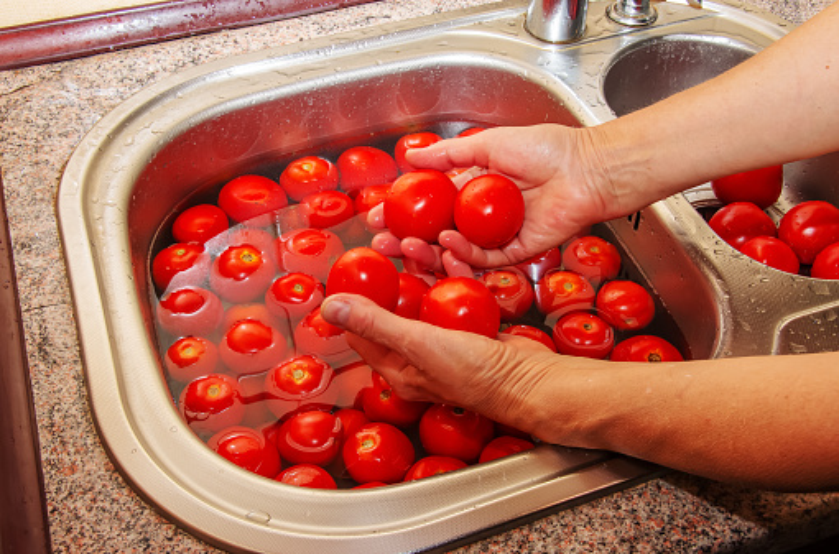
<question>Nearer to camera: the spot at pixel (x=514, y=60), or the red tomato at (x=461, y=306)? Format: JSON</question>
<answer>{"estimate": "red tomato at (x=461, y=306)"}</answer>
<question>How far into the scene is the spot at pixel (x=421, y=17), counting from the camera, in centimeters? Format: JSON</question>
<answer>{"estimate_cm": 99.1}</answer>
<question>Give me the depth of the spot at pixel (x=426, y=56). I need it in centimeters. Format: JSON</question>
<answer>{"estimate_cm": 95.5}</answer>
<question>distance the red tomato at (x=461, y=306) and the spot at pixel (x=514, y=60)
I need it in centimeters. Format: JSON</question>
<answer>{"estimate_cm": 33.8}</answer>
